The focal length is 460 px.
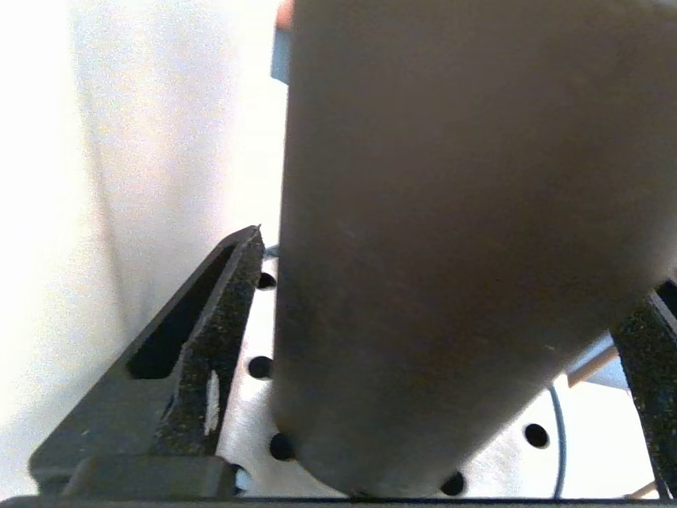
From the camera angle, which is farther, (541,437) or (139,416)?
(541,437)

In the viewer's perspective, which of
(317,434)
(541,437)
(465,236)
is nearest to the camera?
(465,236)

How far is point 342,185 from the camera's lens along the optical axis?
7.1cm

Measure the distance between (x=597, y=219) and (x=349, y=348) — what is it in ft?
0.152

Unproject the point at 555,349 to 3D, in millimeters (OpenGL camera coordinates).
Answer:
(37, -16, -76)

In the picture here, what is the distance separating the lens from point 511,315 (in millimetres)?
69

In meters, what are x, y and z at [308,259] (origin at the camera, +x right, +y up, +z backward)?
(-0.005, -0.001, -0.081)

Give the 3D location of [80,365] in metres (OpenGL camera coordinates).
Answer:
(-0.052, -0.023, -0.098)

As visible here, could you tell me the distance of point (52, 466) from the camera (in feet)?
0.211

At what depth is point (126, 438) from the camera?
6.7cm

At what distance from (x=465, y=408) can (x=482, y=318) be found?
0.026m

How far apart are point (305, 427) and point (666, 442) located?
0.075 meters

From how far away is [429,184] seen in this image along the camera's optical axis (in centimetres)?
6.3

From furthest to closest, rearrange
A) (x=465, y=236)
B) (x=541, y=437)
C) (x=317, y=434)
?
(x=541, y=437) → (x=317, y=434) → (x=465, y=236)

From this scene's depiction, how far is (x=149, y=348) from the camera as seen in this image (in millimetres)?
85

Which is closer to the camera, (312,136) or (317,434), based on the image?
(312,136)

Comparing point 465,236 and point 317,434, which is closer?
point 465,236

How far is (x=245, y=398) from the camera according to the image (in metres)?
0.135

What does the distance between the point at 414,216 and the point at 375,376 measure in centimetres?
3.3

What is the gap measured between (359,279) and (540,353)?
0.034 meters

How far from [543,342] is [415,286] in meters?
0.024

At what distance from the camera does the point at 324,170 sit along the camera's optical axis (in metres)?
0.072

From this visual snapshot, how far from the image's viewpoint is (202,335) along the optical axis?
87 mm
